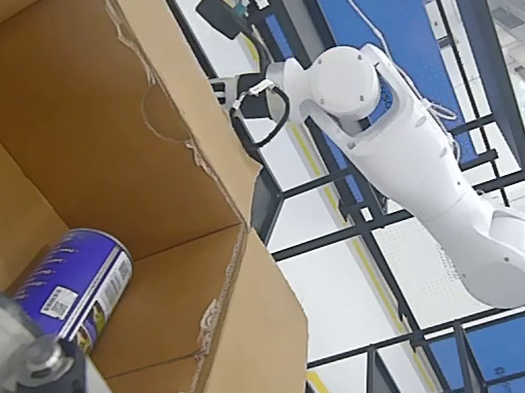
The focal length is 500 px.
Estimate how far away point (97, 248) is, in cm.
37.5
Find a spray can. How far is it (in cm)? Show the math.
Location: (78, 283)
Opposite edges: (37, 261), (114, 305)
Apparent size = sqrt((114 - 37)^2 + (305 - 261)^2) = 89 px
Actual size: about 6.3 cm
Depth = focal length * actual size / apparent size = 500 * 6.3 / 89 = 35.4 cm
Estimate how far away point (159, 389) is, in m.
0.30
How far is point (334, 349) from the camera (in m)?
2.72
